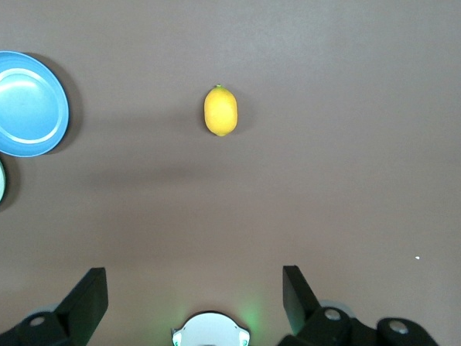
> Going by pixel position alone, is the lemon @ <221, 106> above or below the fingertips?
above
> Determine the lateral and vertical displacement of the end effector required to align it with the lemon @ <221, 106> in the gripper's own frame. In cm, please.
right 2.5 centimeters, up 11.2 centimeters
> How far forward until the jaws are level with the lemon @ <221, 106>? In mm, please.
365 millimeters
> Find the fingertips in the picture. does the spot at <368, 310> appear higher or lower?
lower
